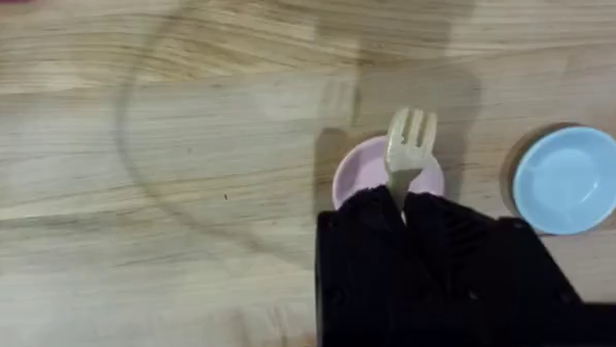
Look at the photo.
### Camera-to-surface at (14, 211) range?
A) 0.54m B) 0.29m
B

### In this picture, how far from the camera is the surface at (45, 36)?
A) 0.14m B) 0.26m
B

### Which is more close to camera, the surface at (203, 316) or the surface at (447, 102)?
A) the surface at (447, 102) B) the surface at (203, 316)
A

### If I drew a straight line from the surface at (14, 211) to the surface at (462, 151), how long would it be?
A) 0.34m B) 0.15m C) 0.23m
A

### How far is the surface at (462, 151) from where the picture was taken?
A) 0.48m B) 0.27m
B

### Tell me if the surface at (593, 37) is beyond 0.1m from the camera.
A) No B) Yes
B

